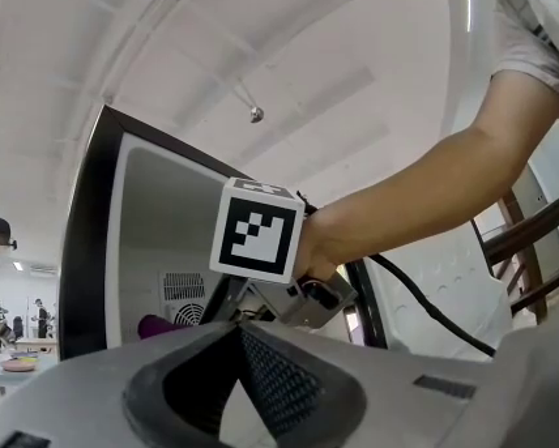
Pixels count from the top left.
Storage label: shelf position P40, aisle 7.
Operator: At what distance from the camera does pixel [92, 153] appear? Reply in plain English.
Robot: Close to 85 millimeters.
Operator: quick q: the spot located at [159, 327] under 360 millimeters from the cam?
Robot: yes
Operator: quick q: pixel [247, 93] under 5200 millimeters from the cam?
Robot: yes
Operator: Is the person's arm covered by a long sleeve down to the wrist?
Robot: No, the forearm is bare.
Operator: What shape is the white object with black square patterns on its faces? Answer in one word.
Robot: Cube
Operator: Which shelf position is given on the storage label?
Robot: The shelf position is P40.
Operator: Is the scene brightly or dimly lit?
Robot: The scene is fairly brightly lit.
